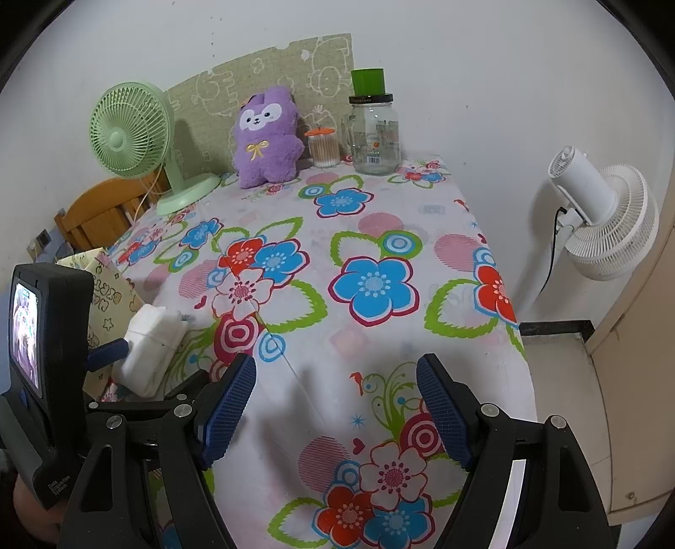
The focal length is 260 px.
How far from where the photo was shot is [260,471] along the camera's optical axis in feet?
0.427

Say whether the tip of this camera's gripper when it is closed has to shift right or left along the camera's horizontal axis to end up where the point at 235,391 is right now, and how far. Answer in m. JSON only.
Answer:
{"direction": "left", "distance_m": 0.040}

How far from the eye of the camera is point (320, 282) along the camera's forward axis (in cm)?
24.2

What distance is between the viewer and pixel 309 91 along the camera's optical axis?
0.422m

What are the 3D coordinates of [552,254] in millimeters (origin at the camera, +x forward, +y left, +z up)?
(418, -476, 75)

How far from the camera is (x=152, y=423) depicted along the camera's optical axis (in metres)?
0.065

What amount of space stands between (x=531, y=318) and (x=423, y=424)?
3.214ft

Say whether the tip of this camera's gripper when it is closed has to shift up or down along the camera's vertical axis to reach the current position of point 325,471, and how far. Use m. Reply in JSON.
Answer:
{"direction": "down", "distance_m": 0.073}

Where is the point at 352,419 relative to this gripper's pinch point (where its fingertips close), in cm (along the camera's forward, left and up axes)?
(2.2, -1.0, -4.6)

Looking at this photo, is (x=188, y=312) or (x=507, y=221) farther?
(x=507, y=221)

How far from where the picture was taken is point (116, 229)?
72.1 centimetres

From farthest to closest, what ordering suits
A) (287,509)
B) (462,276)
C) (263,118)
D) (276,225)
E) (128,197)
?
(128,197), (263,118), (276,225), (462,276), (287,509)

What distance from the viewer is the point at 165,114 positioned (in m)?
0.307

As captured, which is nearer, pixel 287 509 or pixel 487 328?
pixel 287 509

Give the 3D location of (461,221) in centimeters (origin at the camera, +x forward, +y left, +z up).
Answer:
(28.6, -15.5, 8.4)

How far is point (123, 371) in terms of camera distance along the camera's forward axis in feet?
0.547

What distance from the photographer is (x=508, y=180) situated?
1.573ft

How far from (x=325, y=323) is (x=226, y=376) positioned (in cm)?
12.1

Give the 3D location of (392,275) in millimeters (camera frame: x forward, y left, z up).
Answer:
(236, -53, 13)

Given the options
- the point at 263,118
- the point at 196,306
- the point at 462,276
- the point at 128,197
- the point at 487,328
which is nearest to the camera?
the point at 487,328

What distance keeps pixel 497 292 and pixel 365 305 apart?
0.404 ft

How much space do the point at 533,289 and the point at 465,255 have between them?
699mm

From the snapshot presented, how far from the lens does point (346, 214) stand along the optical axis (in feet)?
1.063

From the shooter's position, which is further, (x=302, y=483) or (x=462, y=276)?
(x=462, y=276)

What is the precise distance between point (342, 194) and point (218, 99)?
41.6 centimetres

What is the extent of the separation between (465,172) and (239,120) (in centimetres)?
50.0

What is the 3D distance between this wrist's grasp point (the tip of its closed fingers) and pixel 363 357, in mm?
58
